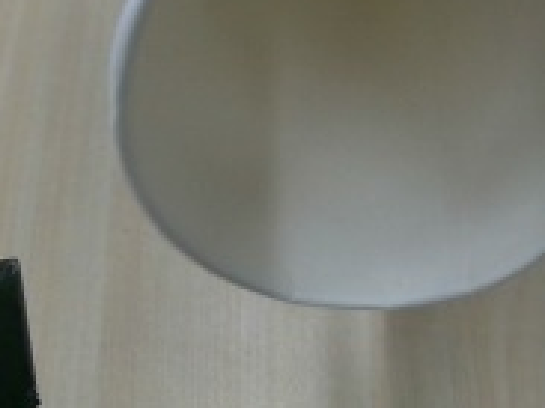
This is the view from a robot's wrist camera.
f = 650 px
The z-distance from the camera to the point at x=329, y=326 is 17.5 centimetres.
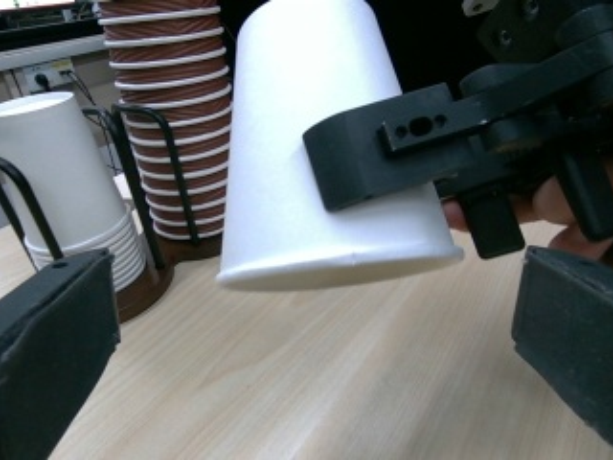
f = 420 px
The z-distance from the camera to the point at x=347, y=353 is 25.2 centimetres.
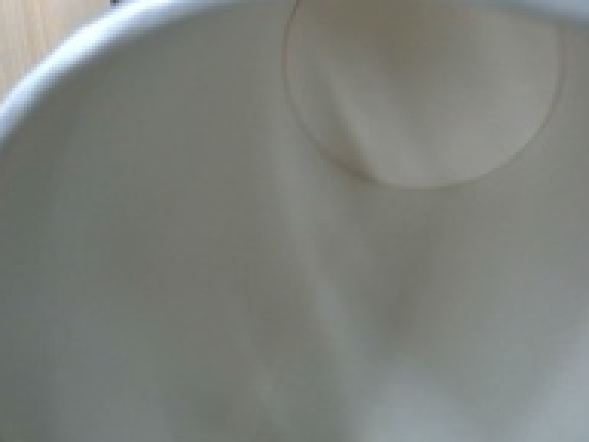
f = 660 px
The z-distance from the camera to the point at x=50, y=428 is 8.1 centimetres.
